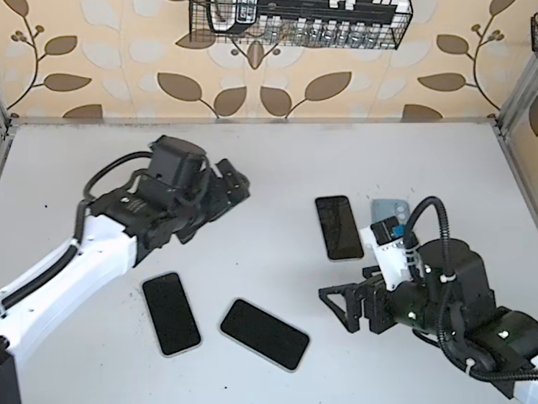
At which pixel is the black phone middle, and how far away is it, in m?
(249, 322), 0.923 m
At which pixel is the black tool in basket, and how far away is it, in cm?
(236, 3), 85.3 cm
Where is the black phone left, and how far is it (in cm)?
(175, 320), 91.7 cm
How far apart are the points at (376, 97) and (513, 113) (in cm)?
31.4
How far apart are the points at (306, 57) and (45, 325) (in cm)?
82.8
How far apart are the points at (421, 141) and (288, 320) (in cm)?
55.5
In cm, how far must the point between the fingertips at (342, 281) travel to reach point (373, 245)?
11.0
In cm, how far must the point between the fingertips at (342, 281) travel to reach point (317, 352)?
16.4
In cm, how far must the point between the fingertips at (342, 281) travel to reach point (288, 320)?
16.5
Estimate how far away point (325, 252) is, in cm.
100.4
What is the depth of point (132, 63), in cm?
113.9
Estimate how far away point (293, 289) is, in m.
0.926
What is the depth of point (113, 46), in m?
1.105
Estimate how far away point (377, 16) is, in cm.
84.5
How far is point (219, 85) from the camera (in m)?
1.184
